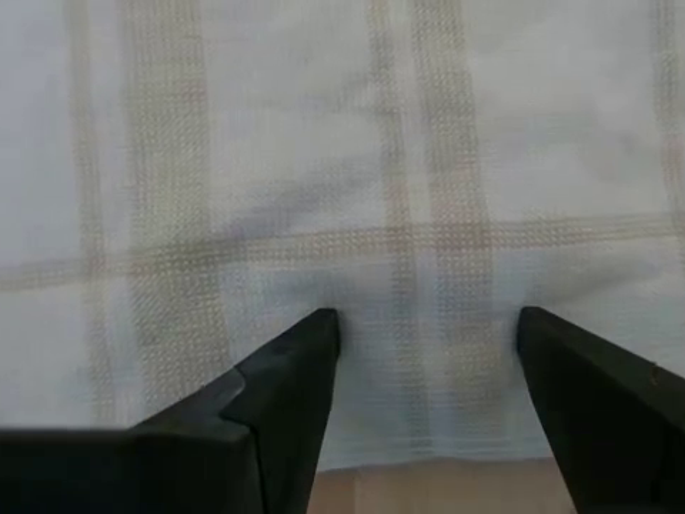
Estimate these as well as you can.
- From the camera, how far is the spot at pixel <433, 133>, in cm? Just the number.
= 10.5
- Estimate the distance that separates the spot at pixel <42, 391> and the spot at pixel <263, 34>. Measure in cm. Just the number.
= 9.6
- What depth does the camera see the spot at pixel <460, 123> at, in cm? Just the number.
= 10.4
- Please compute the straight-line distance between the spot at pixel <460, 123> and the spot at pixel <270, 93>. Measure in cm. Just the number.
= 4.4
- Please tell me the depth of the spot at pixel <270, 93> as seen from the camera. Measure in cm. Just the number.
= 10.9
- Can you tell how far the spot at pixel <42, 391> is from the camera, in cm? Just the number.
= 11.2
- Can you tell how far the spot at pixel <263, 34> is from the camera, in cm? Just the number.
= 10.9
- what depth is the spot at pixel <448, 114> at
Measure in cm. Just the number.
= 10.5
